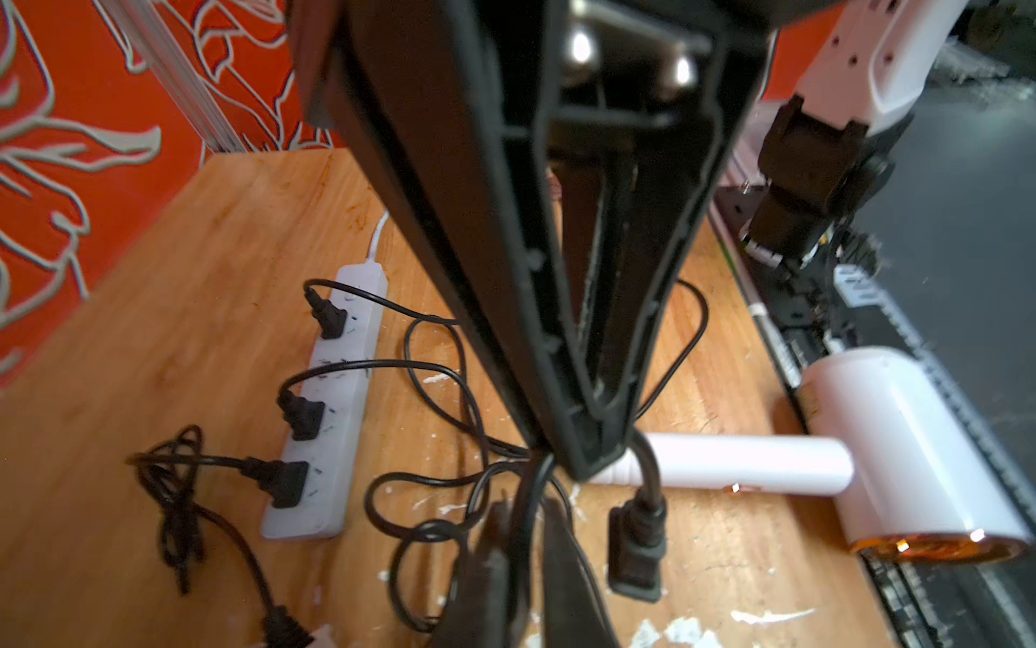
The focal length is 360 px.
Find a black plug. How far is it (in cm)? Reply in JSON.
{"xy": [304, 412], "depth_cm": 26.1}
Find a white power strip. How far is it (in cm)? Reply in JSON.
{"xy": [314, 518], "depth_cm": 24.2}
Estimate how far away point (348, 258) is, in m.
0.420
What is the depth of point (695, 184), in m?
0.069
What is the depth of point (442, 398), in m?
0.312
